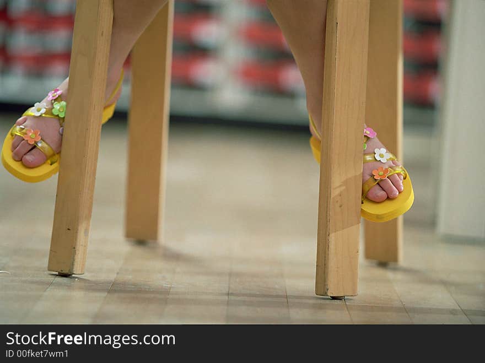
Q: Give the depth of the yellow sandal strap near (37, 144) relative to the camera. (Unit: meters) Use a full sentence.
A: From the viewpoint of this photo, the yellow sandal strap near (37, 144) is 1.405 m away.
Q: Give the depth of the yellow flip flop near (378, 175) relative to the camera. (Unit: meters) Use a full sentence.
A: From the viewpoint of this photo, the yellow flip flop near (378, 175) is 1.389 m away.
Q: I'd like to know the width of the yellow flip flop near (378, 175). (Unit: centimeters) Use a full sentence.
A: Side to side, the width of the yellow flip flop near (378, 175) is about 8.0 cm.
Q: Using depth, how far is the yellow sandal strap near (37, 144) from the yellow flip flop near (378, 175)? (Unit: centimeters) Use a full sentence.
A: The yellow sandal strap near (37, 144) and the yellow flip flop near (378, 175) sit about 45.7 cm from each other.
